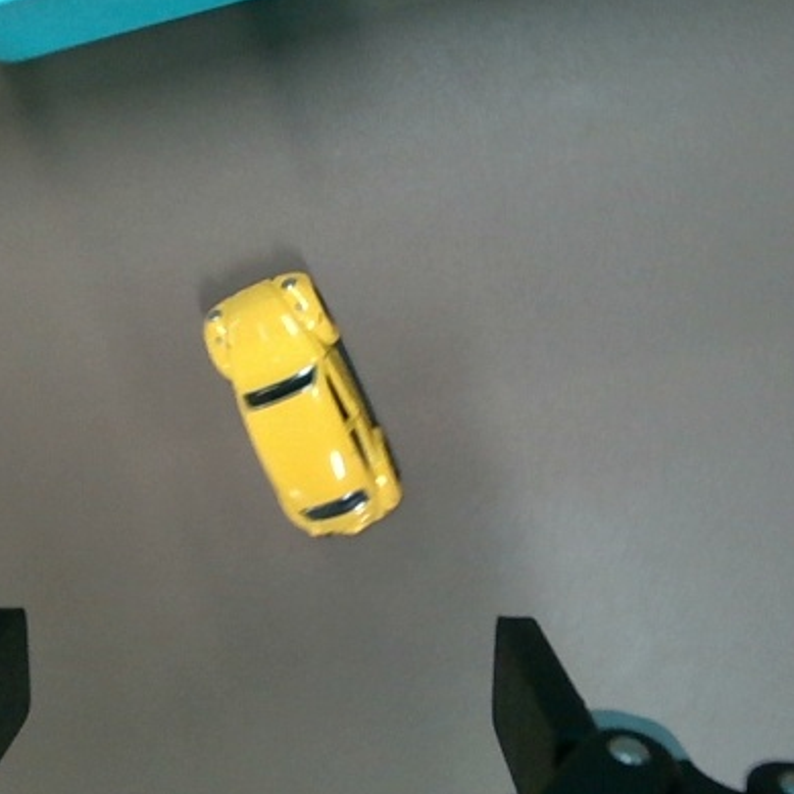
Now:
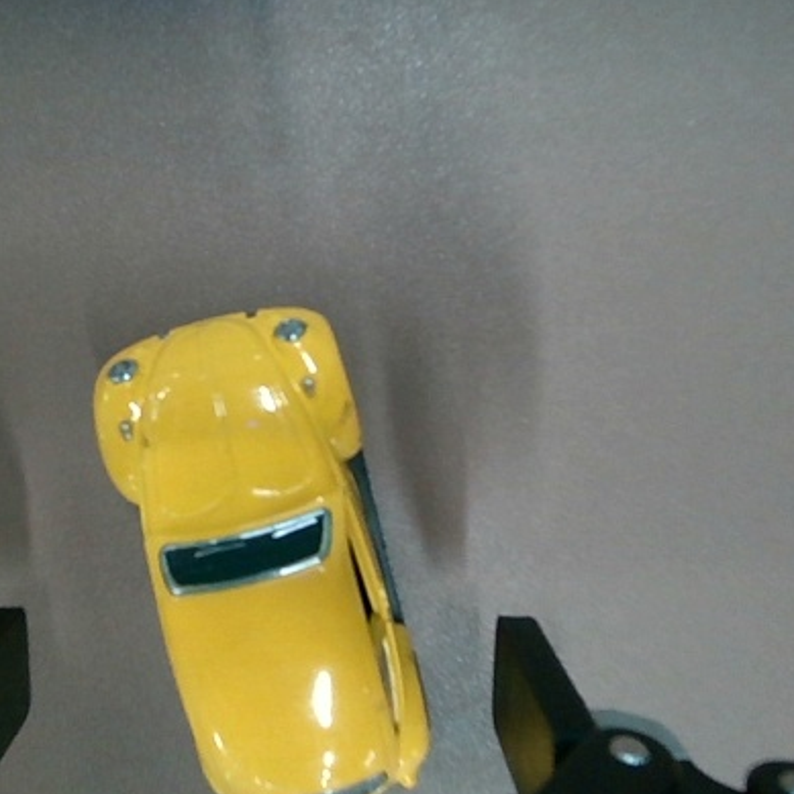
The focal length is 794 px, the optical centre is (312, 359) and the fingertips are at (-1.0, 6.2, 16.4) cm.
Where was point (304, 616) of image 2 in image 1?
[311, 419]
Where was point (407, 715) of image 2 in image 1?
[376, 470]
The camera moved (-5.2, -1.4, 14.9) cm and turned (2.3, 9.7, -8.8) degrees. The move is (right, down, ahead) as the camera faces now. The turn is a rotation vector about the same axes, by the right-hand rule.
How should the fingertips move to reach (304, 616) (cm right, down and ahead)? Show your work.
Same point in image 1: (311, 419)
Lens distortion: small
With the camera's turn undone = (311, 419) rotated by (-2.3, -9.7, 8.8) degrees = (164, 441)
Parallax in y = 441 − 616 = -175 px
Pixels from centre = 441 − 359 = 82 px
Depth = (focal length × move down − pixels from centre × move ahead) / parallax = (794 × (-1.4) − 82 × 14.9) / (-175) = (-1111.6 − 1221.8) / (-175) = -2333.4 / (-175) = 13.3 cm
Right of the camera = (x − centre x) × depth / focal length = (304 − 312) × 13.3 / 794 = -0.1 cm
Down from the camera = (y − centre y) × depth / focal length = (616 − 359) × 13.3 / 794 = 4.3 cm
Offset = (right, down, depth) − fingertips = (-0.1, 4.3, 13.3) − (-1.0, 6.2, 16.4) = (0.9, -1.9, -3.1) cm
Between the fingers? no
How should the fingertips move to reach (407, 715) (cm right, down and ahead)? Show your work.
Same point in image 1: (376, 470)
Lens distortion: small
With the camera's turn undone = (376, 470) rotated by (-2.3, -9.7, 8.8) degrees = (221, 501)
Parallax in y = 501 − 715 = -214 px
Pixels from centre = 501 − 359 = 142 px
Depth = (focal length × move down − pixels from centre × move ahead) / parallax = (794 × (-1.4) − 142 × 14.9) / (-214) = (-1111.6 − 2115.8) / (-214) = -3227.4 / (-214) = 15.1 cm
Right of the camera = (x − centre x) × depth / focal length = (407 − 312) × 15.1 / 794 = 1.8 cm
Down from the camera = (y − centre y) × depth / focal length = (715 − 359) × 15.1 / 794 = 6.8 cm
Offset = (right, down, depth) − fingertips = (1.8, 6.8, 15.1) − (-1.0, 6.2, 16.4) = (2.8, 0.6, -1.3) cm
Between the fingers? maybe
